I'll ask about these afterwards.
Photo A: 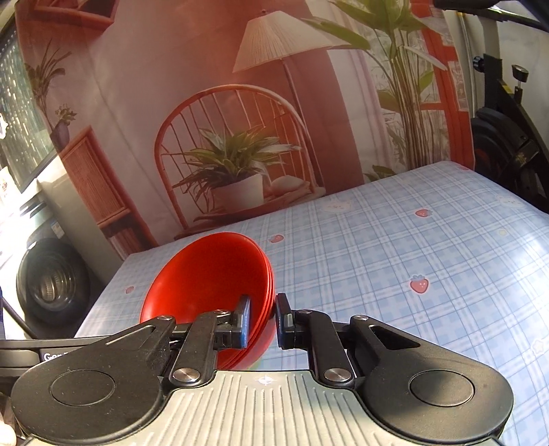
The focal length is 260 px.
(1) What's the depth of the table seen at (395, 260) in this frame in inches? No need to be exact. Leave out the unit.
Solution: 12
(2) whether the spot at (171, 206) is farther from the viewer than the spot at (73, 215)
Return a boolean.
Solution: false
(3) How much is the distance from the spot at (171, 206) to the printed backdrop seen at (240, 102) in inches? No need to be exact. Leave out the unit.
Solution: 14
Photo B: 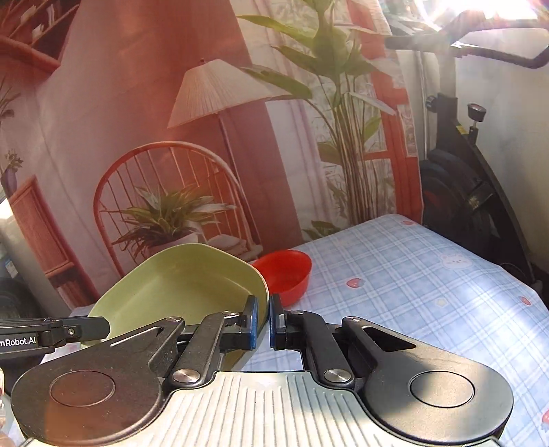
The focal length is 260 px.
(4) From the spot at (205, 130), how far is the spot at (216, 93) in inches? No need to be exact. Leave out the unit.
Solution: 3
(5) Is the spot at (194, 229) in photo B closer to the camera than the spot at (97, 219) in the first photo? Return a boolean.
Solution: true
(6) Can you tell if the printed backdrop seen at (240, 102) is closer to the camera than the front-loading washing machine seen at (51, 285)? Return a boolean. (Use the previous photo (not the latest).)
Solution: true
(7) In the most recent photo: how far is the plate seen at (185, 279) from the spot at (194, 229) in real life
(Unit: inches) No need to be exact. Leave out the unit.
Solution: 18
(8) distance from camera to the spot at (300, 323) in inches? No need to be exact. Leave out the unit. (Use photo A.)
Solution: 4
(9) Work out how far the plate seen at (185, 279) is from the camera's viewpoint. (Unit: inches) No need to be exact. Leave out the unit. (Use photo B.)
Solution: 8
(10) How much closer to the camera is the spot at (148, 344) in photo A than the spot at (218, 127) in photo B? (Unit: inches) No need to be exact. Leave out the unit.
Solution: 18
